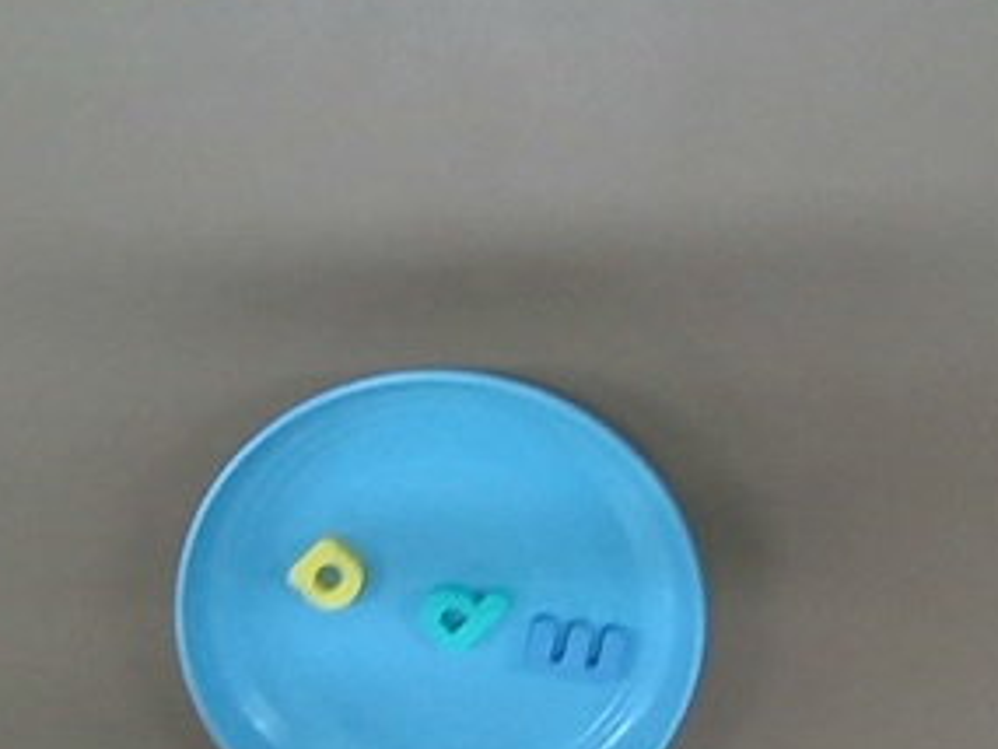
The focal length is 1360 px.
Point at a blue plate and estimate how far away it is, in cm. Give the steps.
Pixel: (435, 586)
Edge pixels: (176, 614), (705, 614)
Apparent size = 705 - 176 = 529 px
Physical size ~ 19.8 cm
Depth = focal length * physical size / apparent size = 1360 * 19.8 / 529 = 50.9 cm
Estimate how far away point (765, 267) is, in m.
0.496
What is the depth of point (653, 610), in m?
0.524
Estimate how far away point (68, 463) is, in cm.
51.6
